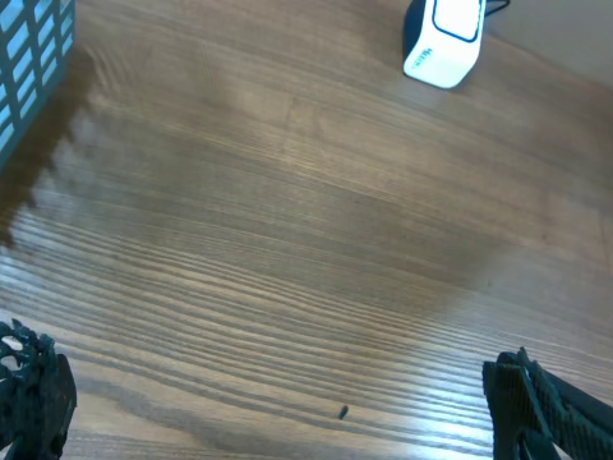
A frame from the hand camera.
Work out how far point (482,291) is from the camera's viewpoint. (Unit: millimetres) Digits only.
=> 475
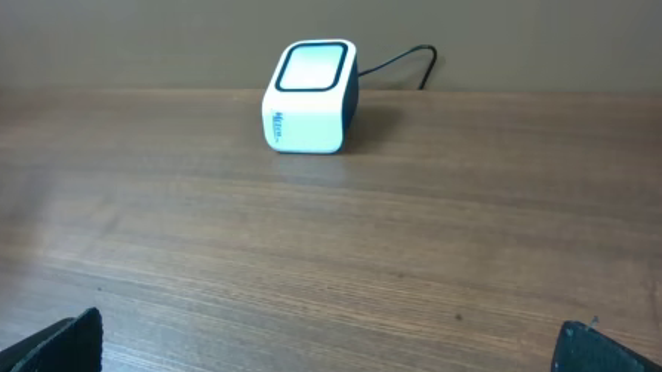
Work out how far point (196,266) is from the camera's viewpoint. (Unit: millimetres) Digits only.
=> 390
